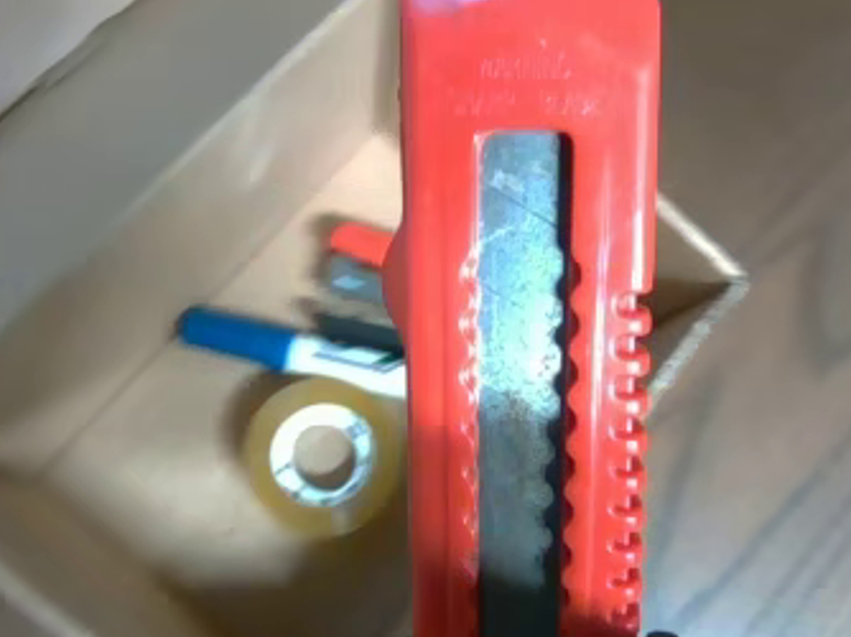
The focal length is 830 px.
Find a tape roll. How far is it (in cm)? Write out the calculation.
Pixel: (322, 500)
Edge pixels: (323, 380), (323, 536)
Size in the image = 536 − 380 = 156 px
True size ≈ 5.5 cm
Depth = focal length × true size / size in the image = 830 × 5.5 / 156 = 29.3 cm
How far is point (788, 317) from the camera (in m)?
0.360
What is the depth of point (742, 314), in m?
0.356
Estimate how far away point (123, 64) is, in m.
0.273
